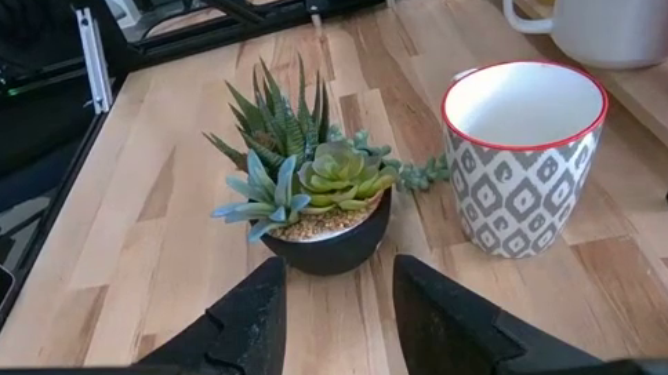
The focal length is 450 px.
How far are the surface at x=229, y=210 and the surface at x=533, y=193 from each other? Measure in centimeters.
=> Roughly 17.2 centimeters.
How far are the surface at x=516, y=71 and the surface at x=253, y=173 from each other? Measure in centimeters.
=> Roughly 17.5 centimeters.
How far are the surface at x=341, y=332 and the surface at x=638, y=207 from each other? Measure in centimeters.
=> Roughly 22.0 centimeters.
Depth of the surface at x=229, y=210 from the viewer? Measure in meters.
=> I'd estimate 0.264 meters.
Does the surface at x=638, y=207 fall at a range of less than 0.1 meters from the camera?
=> no
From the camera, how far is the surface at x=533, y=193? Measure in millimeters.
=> Its depth is about 254 millimeters.
